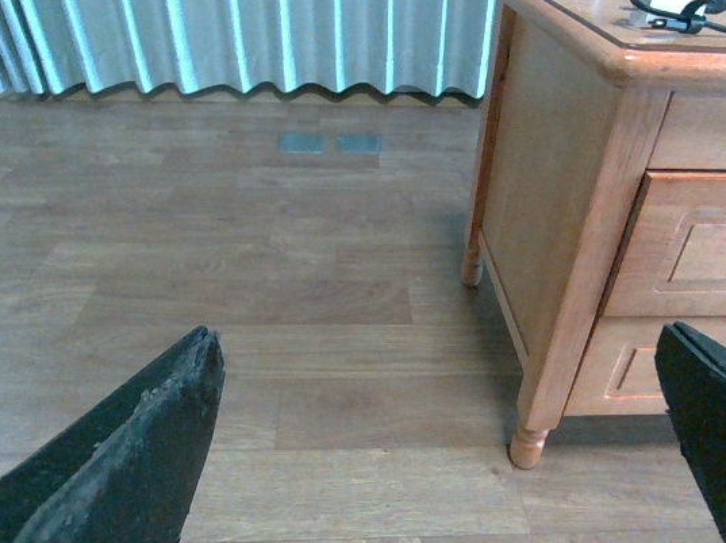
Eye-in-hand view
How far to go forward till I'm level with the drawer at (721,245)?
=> 11.9 inches
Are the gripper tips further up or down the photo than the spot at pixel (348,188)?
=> down
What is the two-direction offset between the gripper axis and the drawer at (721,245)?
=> 10.7 inches to the right, 6.3 inches down
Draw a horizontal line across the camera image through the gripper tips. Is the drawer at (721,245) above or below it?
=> above
